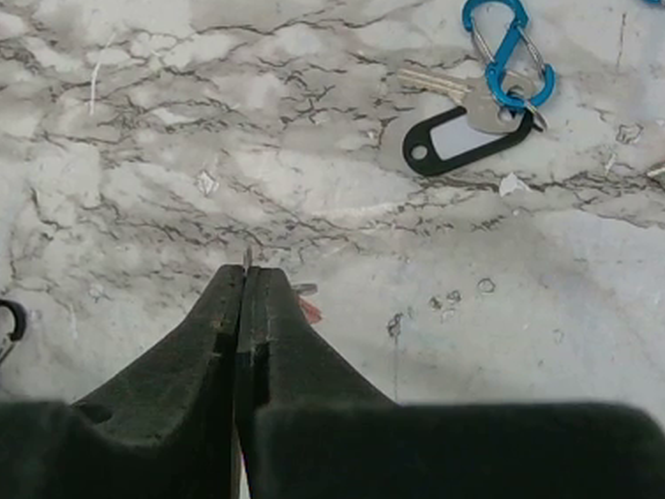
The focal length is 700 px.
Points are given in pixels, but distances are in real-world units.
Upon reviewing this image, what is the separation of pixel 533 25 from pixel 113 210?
19.0cm

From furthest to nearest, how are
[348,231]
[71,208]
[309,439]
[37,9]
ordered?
[37,9], [71,208], [348,231], [309,439]

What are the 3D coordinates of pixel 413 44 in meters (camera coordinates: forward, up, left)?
(0.271, 0.081, -0.032)

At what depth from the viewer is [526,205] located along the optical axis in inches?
9.91

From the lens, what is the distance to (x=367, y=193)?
0.883 feet

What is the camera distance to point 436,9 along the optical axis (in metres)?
0.270

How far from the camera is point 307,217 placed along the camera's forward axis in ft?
0.903

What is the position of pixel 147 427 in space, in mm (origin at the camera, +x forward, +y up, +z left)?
(68, -17, 18)

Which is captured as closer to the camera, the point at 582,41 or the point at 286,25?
the point at 582,41

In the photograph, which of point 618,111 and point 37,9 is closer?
point 618,111

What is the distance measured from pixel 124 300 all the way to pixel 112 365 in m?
0.028

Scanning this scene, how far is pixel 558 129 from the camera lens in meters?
0.252

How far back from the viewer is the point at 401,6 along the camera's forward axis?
0.901ft

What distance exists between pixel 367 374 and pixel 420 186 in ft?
0.238

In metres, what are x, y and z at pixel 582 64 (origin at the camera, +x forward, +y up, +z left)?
(0.252, 0.067, -0.090)

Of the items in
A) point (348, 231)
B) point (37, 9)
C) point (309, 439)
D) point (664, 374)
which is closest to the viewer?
point (309, 439)

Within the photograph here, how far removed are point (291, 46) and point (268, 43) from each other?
11 millimetres

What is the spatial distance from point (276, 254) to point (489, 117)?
0.318 feet

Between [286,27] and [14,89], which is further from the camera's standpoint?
[14,89]

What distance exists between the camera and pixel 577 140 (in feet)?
0.818

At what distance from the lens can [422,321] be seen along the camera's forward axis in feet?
0.844

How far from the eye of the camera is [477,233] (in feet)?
0.838

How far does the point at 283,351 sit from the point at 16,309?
255 millimetres
